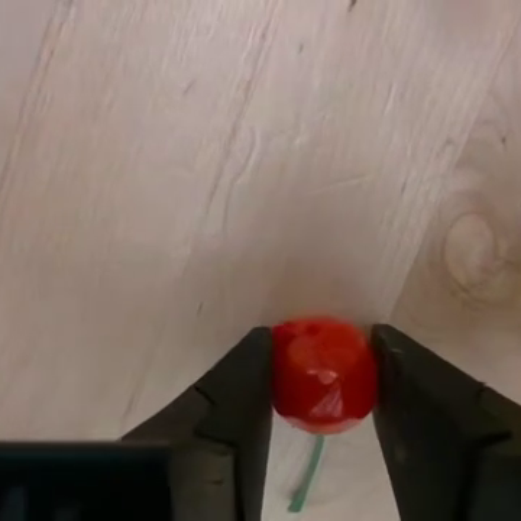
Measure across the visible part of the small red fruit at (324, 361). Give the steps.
Actual size ≈ 2.3 cm
Edges: (324, 317), (324, 434)
Apparent size = 434 - 317 = 117 px
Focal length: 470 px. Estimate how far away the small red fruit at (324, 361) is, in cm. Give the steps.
Depth = focal length * actual size / apparent size = 470 * 2.3 / 117 = 9.2 cm
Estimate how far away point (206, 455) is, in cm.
4.0
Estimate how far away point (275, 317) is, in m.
0.101
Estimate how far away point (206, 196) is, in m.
0.098
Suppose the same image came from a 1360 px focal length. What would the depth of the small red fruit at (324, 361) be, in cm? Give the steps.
Depth = focal length * actual size / apparent size = 1360 * 2.3 / 117 = 26.7 cm
